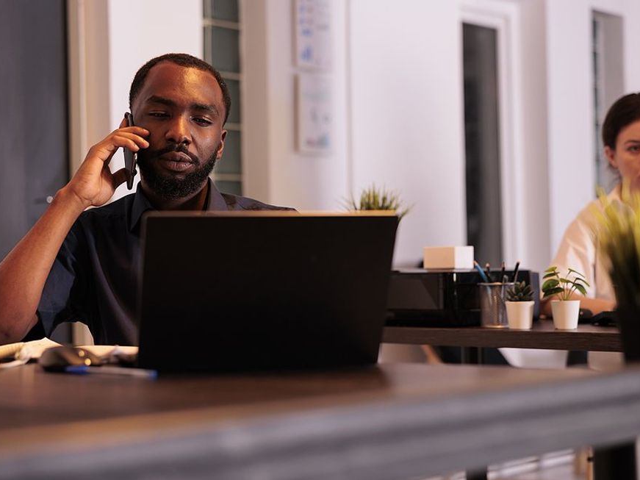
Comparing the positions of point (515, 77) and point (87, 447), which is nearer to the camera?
point (87, 447)

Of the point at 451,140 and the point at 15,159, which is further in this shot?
the point at 451,140

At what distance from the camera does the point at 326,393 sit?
105 cm

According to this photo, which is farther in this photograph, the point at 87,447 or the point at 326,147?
the point at 326,147

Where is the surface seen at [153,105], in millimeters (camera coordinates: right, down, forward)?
(-371, -299, 2323)

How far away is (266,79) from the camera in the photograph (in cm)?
444

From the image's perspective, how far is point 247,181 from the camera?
452 centimetres

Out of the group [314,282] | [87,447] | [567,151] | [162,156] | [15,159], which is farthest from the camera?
[567,151]

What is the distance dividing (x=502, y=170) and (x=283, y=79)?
1765mm

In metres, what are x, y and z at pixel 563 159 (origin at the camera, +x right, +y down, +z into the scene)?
(1.35, -0.45, 5.78)

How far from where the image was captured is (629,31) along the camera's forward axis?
20.7 feet

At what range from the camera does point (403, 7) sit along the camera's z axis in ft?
16.4

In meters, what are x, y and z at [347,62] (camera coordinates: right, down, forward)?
(0.13, -0.81, 4.75)

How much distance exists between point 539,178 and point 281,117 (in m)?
1.88

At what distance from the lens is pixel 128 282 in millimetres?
2217

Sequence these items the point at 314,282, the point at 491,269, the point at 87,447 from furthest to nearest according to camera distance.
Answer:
the point at 491,269 → the point at 314,282 → the point at 87,447

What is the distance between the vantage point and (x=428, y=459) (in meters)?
0.79

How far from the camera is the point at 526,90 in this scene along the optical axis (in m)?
5.80

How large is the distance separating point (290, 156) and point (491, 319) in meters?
2.13

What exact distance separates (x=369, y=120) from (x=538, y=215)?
4.61ft

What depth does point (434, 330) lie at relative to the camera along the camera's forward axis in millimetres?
2567

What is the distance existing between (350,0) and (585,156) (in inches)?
74.8

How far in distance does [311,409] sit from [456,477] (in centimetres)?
412
